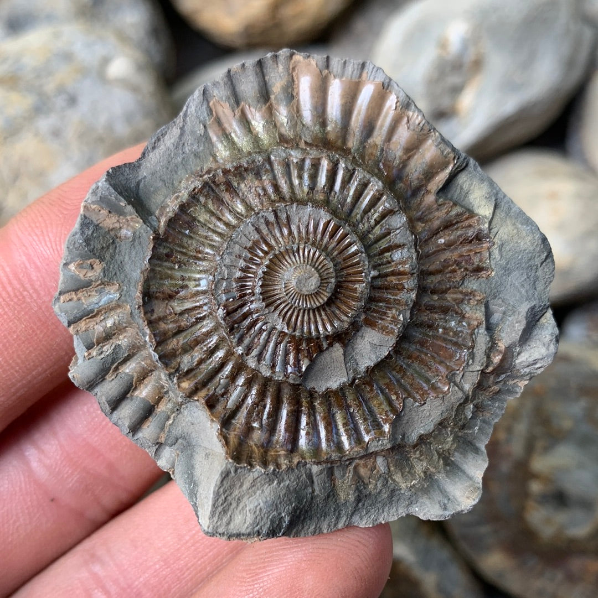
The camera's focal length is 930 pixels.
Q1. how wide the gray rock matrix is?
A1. approximately 2.4 inches

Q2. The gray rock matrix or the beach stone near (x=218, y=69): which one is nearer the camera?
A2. the gray rock matrix

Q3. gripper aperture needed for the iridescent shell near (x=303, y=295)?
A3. approximately 2.3 inches

